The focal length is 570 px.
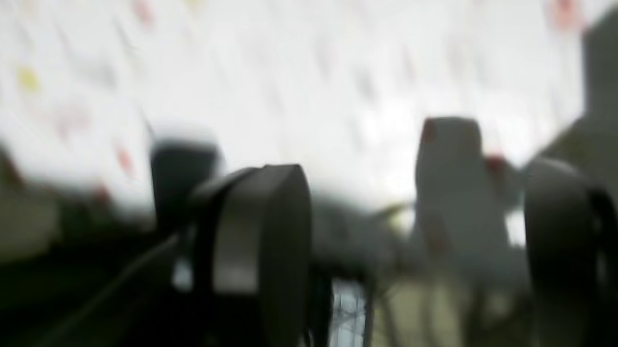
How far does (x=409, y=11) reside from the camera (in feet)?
0.689

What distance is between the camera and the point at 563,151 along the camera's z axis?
192 millimetres

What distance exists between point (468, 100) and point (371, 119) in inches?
1.49

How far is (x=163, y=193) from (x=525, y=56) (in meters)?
0.164

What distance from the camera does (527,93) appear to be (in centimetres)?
19.6

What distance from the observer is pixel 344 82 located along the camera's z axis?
0.222 m

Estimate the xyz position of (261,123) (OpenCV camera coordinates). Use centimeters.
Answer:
(-1.8, -2.0, 23.9)

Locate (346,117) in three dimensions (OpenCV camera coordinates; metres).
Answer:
(0.015, -0.022, 0.223)

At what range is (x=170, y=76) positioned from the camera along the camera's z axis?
25.6cm

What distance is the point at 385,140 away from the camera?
0.713ft

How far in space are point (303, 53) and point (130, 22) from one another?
0.080 meters

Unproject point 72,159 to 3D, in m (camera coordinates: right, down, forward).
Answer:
(-0.105, -0.005, 0.282)

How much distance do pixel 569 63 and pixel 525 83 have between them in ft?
0.055

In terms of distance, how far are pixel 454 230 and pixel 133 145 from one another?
14.6 cm

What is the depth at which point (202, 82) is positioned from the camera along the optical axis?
24.9 centimetres

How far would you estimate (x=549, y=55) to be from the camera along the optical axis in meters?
0.195

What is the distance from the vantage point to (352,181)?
0.225 meters

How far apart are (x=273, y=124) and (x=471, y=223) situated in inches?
3.50
